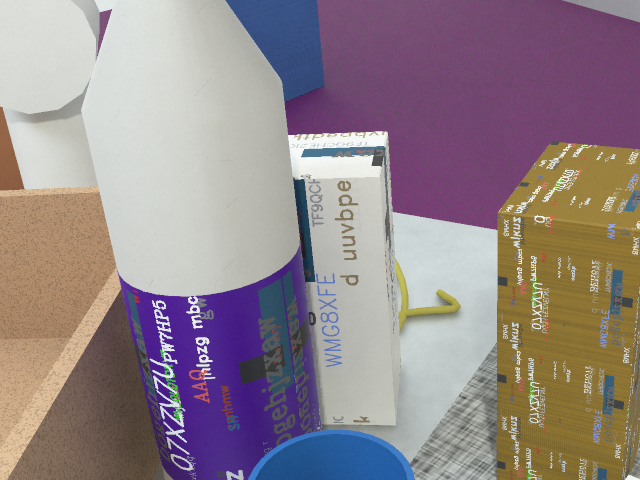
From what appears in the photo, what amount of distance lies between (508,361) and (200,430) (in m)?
0.156

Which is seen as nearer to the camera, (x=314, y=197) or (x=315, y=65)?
(x=314, y=197)

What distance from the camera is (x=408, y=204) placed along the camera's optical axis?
2482 mm

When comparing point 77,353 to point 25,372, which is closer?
point 77,353

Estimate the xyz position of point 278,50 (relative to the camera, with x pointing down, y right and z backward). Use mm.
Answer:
(-741, -162, -3348)

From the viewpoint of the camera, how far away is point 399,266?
0.688 metres

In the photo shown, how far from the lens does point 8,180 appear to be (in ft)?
3.138

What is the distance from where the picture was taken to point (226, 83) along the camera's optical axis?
34.4 cm

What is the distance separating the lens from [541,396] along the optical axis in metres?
0.431

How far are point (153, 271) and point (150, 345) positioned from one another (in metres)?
0.043

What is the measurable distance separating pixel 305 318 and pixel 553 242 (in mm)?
123

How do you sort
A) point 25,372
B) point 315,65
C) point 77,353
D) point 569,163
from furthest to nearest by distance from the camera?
point 315,65
point 25,372
point 569,163
point 77,353

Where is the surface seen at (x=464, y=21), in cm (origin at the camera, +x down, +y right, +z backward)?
(-111.9, 74.0, -438.3)

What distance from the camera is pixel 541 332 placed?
414 mm

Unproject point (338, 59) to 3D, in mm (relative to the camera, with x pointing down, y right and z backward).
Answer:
(-834, 85, -3953)

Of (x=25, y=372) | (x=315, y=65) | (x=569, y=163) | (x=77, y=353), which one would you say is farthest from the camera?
(x=315, y=65)

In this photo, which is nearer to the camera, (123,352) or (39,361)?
(123,352)

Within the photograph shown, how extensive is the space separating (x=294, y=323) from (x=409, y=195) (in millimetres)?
2156

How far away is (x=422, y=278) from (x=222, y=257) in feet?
1.098

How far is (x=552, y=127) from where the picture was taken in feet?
9.608

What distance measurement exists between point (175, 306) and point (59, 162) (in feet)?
1.298

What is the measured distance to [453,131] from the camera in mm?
2981

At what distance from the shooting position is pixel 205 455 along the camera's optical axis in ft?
1.360
